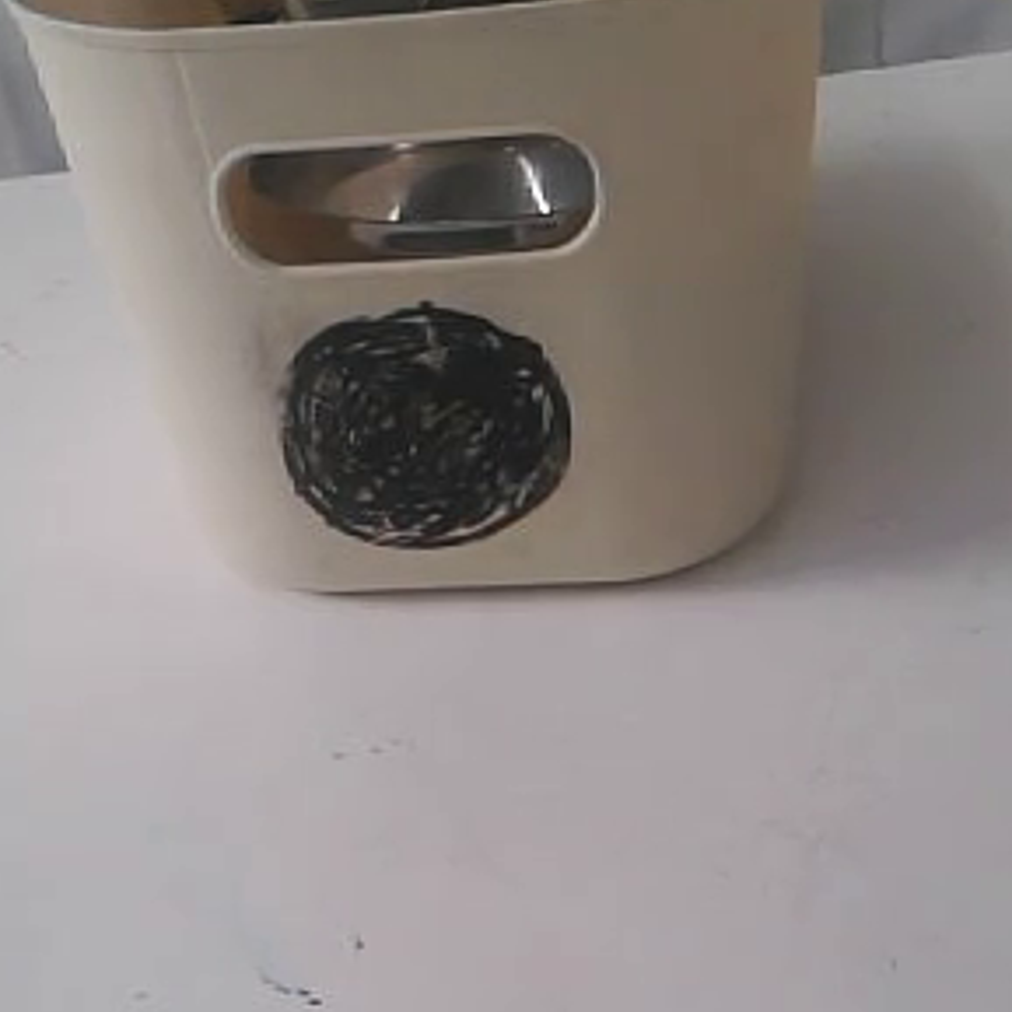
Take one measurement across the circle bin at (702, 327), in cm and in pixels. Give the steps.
True span: about 15.3 cm
Edges: (127, 285), (803, 285)
Span in the image = 803 - 127 = 676 px
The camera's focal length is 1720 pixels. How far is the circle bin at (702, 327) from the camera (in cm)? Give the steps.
Depth = focal length * true span / span in the image = 1720 * 15.3 / 676 = 38.9 cm
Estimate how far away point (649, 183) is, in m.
0.347
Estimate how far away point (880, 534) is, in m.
0.433
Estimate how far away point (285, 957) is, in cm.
33.9
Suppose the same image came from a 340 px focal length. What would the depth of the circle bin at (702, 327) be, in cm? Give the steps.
Depth = focal length * true span / span in the image = 340 * 15.3 / 676 = 7.7 cm
